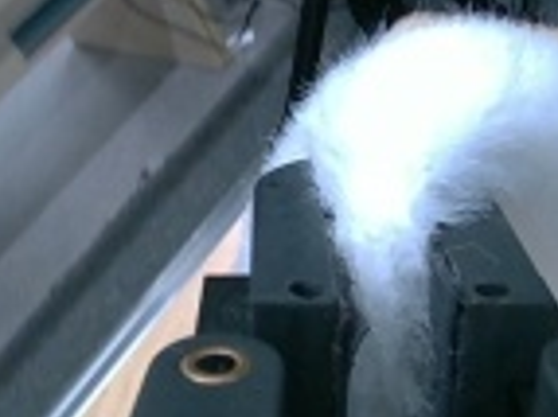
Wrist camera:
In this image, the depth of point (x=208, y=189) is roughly 165.6 cm.
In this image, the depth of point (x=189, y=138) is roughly 178.1 cm.
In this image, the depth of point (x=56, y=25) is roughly 158.8 cm.
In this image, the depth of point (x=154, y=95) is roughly 193.1 cm.
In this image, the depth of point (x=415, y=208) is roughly 9.6 cm.
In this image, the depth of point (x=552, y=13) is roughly 160.0 cm.
